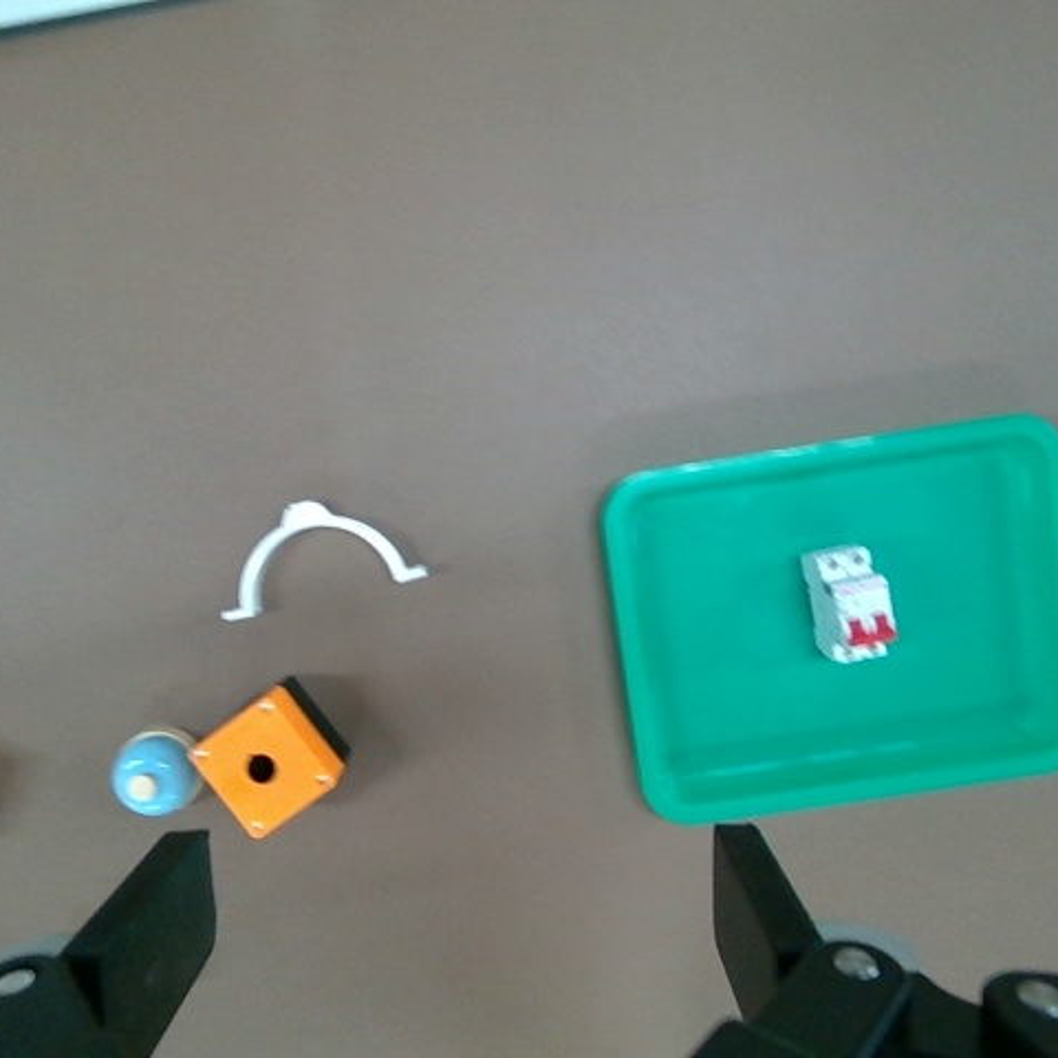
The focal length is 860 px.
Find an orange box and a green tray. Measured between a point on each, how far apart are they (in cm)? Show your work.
Orange box: at (276, 759), depth ≈ 58.9 cm
Green tray: at (750, 726), depth ≈ 64.8 cm
Difference across the image ≈ 34.4 cm
Depth difference = 64.8 − 58.9 = 5.9 cm
Total distance = √(difference across the image² + depth difference²) = √(34.4² + 5.9²) = 34.9 cm
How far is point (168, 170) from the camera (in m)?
0.615
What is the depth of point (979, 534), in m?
0.630
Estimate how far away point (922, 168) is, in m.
0.607
